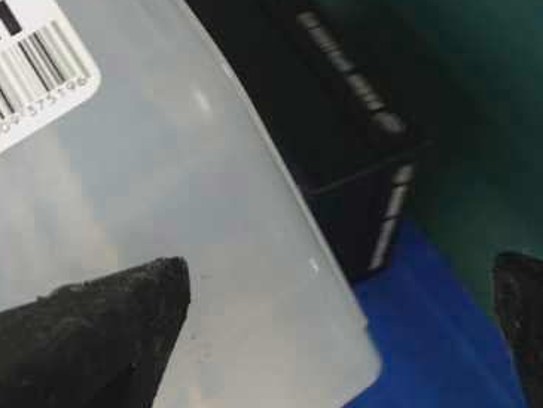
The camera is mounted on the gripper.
| farther from viewpoint the surface at 170,325 vs the surface at 84,300 | The surface at 170,325 |
| camera proximity the surface at 255,48 vs the surface at 60,298 | The surface at 60,298 |
| depth to the surface at 31,347 | 4.1in |
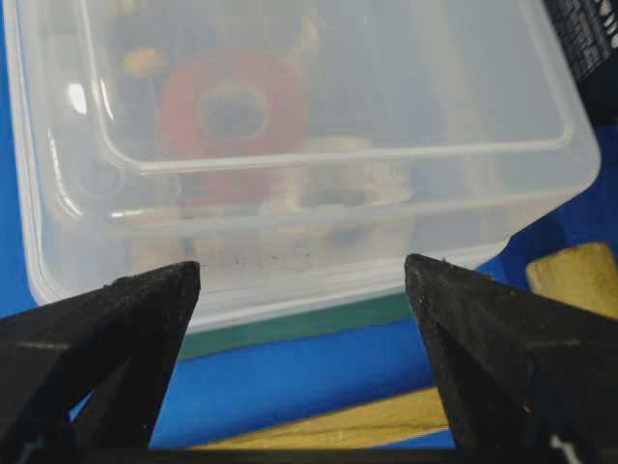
| farther from viewpoint the surface at 435,310 vs the surface at 217,419 | The surface at 217,419 |
| camera proximity the surface at 56,384 vs the surface at 376,442 | The surface at 56,384 |
| depth to the surface at 47,313 | 4.0in |
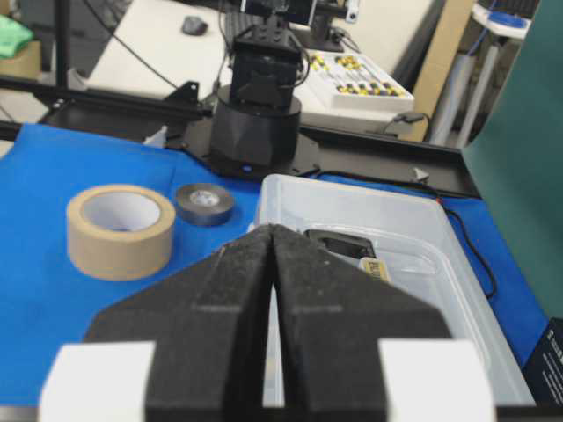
| camera proximity the surface at 370,286 vs the surface at 157,380 | The surface at 157,380 |
| depth to the surface at 216,293 | 3.9in |
